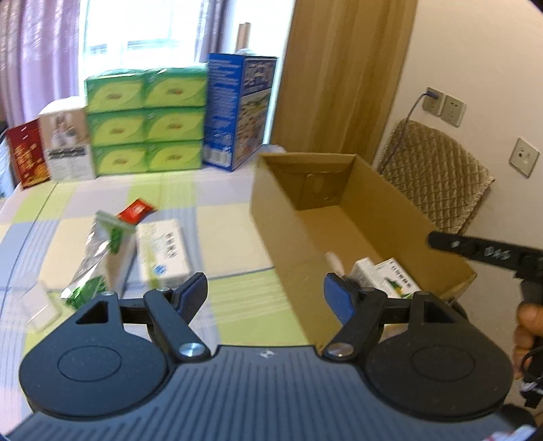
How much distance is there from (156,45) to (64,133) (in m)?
1.233

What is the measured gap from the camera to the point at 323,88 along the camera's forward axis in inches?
28.24

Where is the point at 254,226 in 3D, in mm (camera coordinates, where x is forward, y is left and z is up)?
(470, 23, -20)

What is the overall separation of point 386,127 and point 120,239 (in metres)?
0.997

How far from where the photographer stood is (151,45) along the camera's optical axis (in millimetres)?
1208

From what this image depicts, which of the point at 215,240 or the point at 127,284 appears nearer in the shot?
the point at 127,284

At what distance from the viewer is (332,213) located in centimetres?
53.8

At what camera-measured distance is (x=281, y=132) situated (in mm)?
770

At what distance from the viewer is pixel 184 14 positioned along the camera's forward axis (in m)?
1.129

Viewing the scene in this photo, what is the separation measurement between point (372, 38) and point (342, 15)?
15.1 centimetres

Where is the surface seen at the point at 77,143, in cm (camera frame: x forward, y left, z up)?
(43.5, 42.4, 16.2)

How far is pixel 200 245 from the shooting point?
41.2 centimetres

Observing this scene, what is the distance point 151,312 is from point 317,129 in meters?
0.828

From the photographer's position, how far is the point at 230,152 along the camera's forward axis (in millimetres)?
580

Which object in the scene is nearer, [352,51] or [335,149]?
[352,51]

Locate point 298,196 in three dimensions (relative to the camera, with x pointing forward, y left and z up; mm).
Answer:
(501, -63, 39)

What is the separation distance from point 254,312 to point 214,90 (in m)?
0.454

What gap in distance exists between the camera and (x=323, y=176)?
48.9cm

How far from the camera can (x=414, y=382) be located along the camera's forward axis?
0.139ft

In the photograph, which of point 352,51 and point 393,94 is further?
point 393,94

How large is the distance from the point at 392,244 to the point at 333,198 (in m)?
0.175

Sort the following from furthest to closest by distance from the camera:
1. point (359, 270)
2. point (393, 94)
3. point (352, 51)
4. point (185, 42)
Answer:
point (185, 42)
point (393, 94)
point (352, 51)
point (359, 270)

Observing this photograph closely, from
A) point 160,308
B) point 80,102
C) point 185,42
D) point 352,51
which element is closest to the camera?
point 160,308
